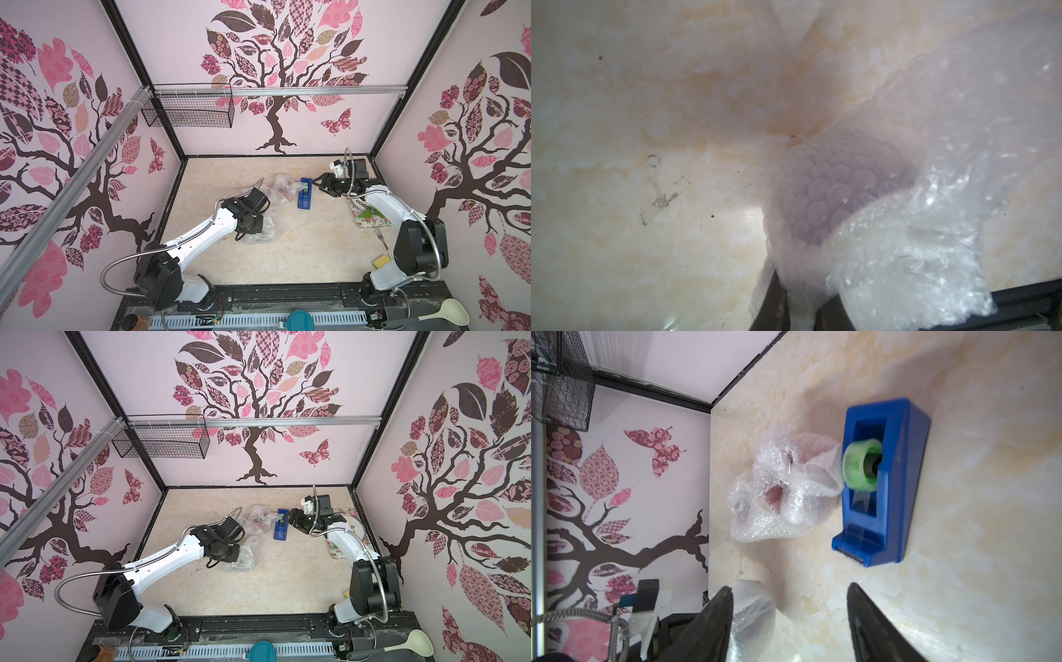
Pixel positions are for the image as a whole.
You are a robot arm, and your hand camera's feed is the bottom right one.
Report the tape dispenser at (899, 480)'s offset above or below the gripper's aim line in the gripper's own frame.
up by 1.8 cm
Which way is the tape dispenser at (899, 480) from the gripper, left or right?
right
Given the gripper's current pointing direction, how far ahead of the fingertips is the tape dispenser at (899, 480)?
roughly 9.9 cm
